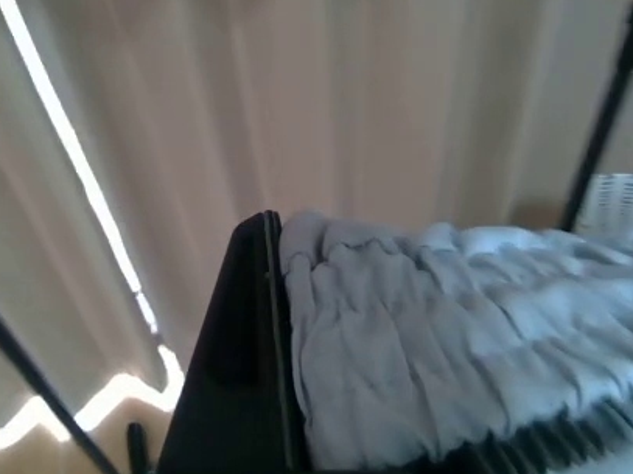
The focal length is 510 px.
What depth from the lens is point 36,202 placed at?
728mm

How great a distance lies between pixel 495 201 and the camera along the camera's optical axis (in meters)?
1.078

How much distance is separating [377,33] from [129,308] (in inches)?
24.69

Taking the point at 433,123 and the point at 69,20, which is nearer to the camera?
the point at 69,20

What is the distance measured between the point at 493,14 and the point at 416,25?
12.7 centimetres

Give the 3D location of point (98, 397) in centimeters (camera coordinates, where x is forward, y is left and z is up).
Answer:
(106.0, 48.2, -35.4)

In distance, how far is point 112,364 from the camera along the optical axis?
103.1 cm

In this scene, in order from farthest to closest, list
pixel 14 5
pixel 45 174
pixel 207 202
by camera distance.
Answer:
1. pixel 207 202
2. pixel 45 174
3. pixel 14 5

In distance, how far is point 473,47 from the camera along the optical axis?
0.830 metres

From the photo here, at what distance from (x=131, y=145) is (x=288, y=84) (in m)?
0.247

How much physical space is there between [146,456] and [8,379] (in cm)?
32.5

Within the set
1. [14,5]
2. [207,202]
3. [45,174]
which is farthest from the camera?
[207,202]

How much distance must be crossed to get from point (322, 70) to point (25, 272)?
1.911ft

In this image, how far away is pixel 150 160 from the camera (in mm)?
762

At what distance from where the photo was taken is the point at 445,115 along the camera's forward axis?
0.889 m

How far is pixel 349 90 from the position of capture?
0.797 meters

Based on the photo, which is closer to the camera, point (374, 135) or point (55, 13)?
point (55, 13)

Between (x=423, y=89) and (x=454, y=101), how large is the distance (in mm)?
70

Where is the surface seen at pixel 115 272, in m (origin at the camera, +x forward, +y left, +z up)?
(0.848, 0.351, -0.061)

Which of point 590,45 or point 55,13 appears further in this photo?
point 590,45

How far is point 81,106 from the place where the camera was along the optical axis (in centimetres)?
64.9

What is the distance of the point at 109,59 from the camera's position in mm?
646

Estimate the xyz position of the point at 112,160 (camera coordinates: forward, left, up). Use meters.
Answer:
(0.721, 0.302, 0.114)
